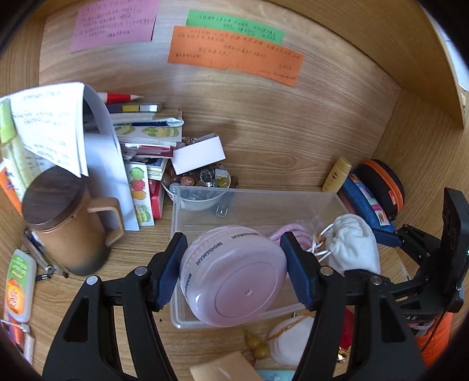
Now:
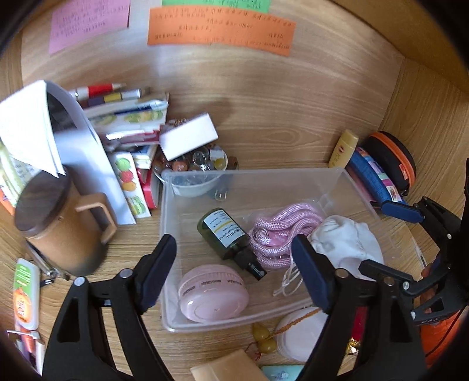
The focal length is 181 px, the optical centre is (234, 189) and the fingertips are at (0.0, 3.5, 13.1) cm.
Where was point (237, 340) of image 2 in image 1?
[232, 344]
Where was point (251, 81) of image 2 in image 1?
[259, 107]
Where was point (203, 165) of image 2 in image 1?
[209, 183]
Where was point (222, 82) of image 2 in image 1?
[231, 106]
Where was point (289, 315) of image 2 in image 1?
[280, 323]
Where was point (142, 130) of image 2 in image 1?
[159, 144]
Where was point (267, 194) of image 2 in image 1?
[264, 213]
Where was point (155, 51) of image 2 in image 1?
[174, 69]
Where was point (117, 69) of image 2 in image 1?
[135, 80]
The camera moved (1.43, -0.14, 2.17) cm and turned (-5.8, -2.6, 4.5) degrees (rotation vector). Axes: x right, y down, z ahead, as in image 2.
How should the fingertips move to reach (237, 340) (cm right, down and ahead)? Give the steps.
Match in image 1: (232, 344)
Lens distortion: too large to triangulate
Depth by eye ~ 14.0 cm
Right of the camera ~ 0.4 cm
Down from the camera ~ 15.8 cm
Offset = (right, down, depth) - fingertips = (0.4, 15.8, 14.0) - (0.0, 3.5, 13.1) = (0.4, 12.3, 0.9) cm
Between the fingers? no
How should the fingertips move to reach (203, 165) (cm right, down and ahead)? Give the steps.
Match in image 1: (209, 183)
Lens distortion: small
Without the rotation = (209, 183) rotated by (5.8, 2.6, -4.5) degrees = (216, 166)
Shift in x = 216 - 203 = 13 px
Pixels from centre = 216 - 234 = -18 px
Depth = (focal length * move right - pixels from centre * move ahead) / shift = (181 * 1.43 - (-18) * 2.17) / 13 = (258.83 - (-39.06)) / 13 = 297.89 / 13 = 22.9 cm
Right of the camera = (x - centre x) * depth / focal length = (203 - 234) * 22.9 / 181 = -3.9 cm
Down from the camera = (y - centre y) * depth / focal length = (165 - 189) * 22.9 / 181 = -3.0 cm
Offset = (right, down, depth) - fingertips = (-3.9, -3.0, 22.9) - (0.0, 3.5, 13.1) = (-3.9, -6.5, 9.8) cm
Between the fingers? no
